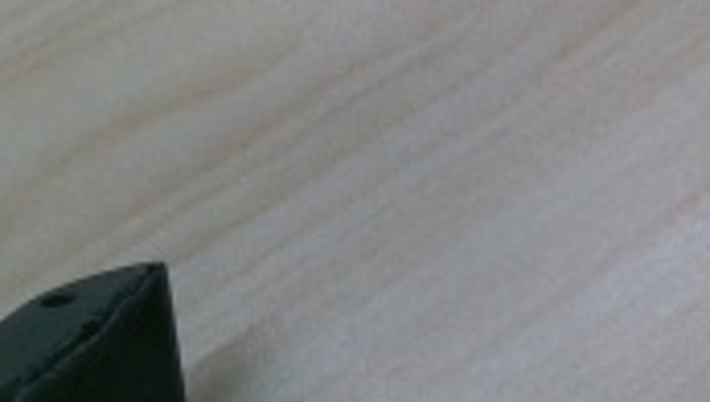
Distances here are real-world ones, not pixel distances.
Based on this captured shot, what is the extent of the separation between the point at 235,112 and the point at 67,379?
0.060 meters

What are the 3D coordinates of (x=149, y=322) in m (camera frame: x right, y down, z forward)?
(-0.018, 0.011, 0.086)

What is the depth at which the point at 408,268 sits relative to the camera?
0.365 feet

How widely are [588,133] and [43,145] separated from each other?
73 mm

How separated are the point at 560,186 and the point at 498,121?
0.043 feet

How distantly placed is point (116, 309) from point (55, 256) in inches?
1.67

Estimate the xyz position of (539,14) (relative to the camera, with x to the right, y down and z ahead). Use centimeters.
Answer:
(2.7, -2.7, 12.7)

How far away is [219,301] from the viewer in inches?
4.46

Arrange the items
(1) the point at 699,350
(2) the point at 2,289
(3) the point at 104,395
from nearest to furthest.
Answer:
(3) the point at 104,395 < (1) the point at 699,350 < (2) the point at 2,289

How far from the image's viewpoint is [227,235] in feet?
0.386

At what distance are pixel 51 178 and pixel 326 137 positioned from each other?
3.6 centimetres

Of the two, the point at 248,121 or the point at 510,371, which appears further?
the point at 248,121

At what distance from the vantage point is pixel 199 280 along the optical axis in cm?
11.5

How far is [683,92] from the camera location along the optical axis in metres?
0.117

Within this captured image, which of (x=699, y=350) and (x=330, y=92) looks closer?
(x=699, y=350)

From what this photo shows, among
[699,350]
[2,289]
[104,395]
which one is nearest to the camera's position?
[104,395]

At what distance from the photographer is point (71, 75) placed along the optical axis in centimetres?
13.4

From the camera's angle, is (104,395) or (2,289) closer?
(104,395)

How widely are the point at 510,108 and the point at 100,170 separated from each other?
0.180ft

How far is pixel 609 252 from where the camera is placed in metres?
0.107

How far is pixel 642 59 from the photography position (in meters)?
0.120

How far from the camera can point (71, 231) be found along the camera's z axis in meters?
0.122

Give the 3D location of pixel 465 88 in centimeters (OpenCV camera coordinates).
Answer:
(1.6, -1.5, 12.3)
